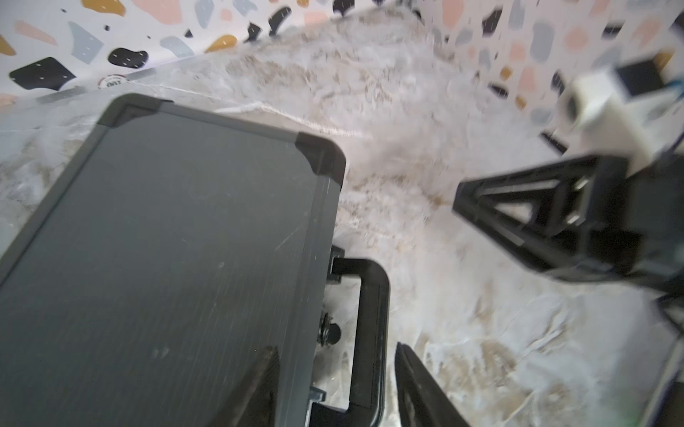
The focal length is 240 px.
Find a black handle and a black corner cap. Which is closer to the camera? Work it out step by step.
Black handle: pixel (367, 392), depth ≈ 14.8 cm
Black corner cap: pixel (321, 152), depth ≈ 21.9 cm
Depths: 14.8 < 21.9
Answer: black handle
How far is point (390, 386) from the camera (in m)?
0.246
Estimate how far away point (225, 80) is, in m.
0.363
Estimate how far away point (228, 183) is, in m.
0.192
